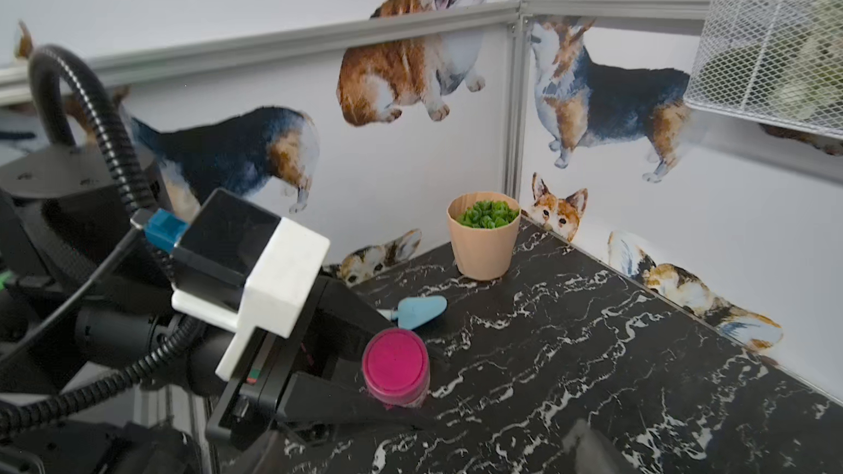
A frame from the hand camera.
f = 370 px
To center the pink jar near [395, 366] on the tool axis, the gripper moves 1.8 cm to the left and 4.0 cm down.
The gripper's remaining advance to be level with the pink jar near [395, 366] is 6.9 cm.
